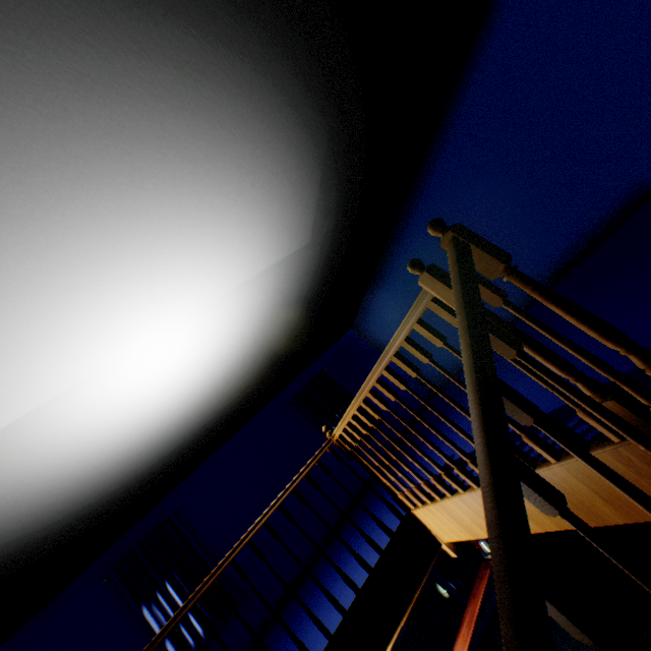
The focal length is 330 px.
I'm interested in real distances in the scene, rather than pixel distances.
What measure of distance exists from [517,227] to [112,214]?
239 inches

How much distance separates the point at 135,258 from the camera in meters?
2.72

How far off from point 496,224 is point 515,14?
2.86 meters

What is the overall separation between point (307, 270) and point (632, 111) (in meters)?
4.74

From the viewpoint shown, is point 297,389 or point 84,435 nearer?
point 84,435

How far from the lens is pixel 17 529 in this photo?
3.81 meters

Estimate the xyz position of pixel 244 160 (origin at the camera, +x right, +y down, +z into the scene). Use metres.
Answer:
(-0.73, -1.49, 2.94)

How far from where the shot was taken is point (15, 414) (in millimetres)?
2781

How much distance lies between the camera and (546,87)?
14.9 ft

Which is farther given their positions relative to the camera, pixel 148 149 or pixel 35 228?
pixel 148 149

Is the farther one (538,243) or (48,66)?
(538,243)

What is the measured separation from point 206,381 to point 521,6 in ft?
22.3

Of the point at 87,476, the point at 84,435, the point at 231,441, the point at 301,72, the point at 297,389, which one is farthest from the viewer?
the point at 297,389

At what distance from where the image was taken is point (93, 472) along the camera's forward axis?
168 inches

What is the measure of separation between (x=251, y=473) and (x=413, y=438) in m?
3.84

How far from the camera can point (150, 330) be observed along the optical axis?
3.40 meters

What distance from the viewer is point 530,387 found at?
309 centimetres

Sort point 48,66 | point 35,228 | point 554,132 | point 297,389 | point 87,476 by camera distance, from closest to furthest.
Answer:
1. point 48,66
2. point 35,228
3. point 87,476
4. point 554,132
5. point 297,389

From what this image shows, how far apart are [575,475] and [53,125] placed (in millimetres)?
3327

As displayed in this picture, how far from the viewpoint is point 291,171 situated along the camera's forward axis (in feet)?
11.6

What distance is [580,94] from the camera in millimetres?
4355

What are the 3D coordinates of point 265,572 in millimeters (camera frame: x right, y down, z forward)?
(-1218, 5047, 6660)

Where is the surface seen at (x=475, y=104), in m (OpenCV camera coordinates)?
(2.38, -3.51, 5.17)
